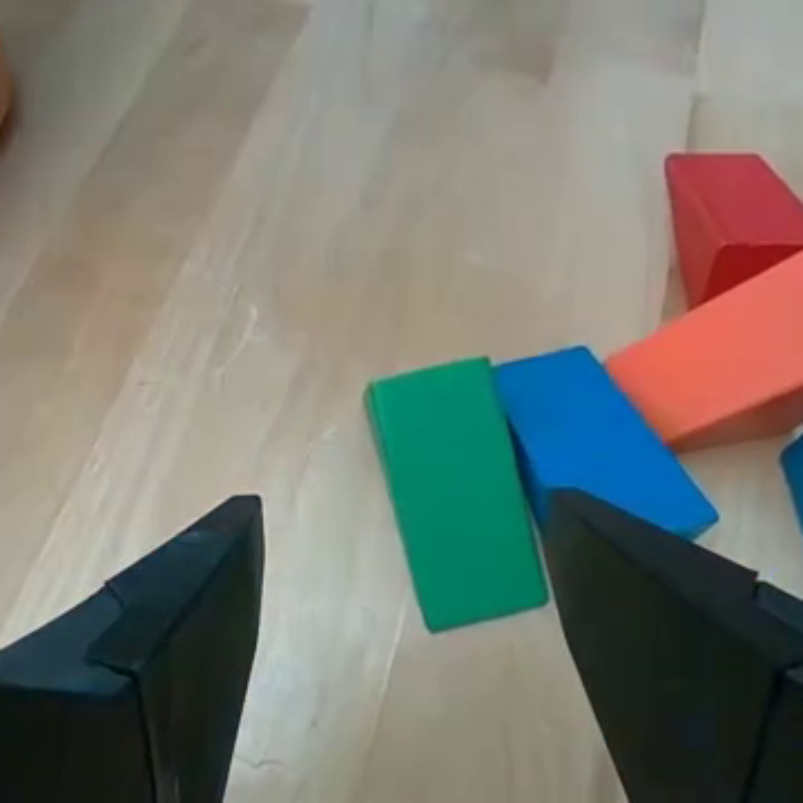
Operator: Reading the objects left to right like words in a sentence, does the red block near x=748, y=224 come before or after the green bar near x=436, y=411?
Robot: after
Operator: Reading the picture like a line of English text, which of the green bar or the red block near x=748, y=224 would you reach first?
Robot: the green bar
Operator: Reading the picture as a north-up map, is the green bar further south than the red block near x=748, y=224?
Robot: yes
